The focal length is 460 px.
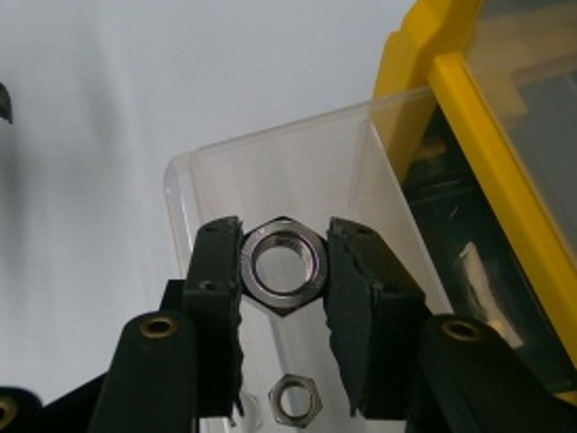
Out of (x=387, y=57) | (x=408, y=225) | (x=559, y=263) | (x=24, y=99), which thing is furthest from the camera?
(x=24, y=99)

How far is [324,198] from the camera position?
22.6 cm

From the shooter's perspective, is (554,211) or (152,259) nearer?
(554,211)

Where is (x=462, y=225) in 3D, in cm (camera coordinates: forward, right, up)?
(24.2, 8.8, -0.5)

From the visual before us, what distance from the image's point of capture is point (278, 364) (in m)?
0.235

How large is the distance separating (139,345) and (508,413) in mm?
47

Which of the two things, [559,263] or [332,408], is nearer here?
[559,263]

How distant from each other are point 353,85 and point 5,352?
26.7cm

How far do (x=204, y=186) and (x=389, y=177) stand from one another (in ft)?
0.220

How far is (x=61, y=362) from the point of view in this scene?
0.235 m

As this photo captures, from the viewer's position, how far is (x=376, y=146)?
17.0 cm

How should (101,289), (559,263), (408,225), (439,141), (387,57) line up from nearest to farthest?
(559,263), (408,225), (387,57), (439,141), (101,289)

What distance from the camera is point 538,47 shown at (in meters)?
0.148

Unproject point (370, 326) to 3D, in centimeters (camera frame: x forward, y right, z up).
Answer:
(7.6, 1.3, -1.8)

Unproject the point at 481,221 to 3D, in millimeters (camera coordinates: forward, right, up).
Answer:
(242, 97, -3)

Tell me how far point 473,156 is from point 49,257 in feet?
0.764

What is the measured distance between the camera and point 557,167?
0.459ft

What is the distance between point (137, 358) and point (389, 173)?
0.402 feet

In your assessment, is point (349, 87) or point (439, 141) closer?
point (439, 141)

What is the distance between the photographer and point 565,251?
0.132 metres

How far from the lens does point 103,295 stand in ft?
0.822

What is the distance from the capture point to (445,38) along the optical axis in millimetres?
154

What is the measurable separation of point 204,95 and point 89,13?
0.421 ft
